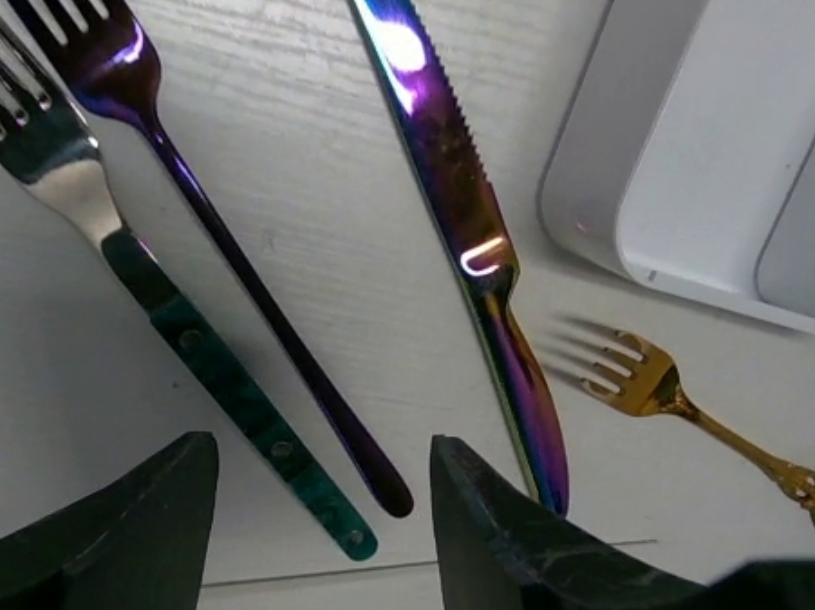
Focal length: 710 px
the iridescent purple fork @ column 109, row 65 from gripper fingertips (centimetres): 11.1
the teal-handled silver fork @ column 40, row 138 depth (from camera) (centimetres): 17.9
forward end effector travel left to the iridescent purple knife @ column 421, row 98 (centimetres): 10.4
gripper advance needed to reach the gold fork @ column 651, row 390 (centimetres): 7.8
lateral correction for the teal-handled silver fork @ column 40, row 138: left
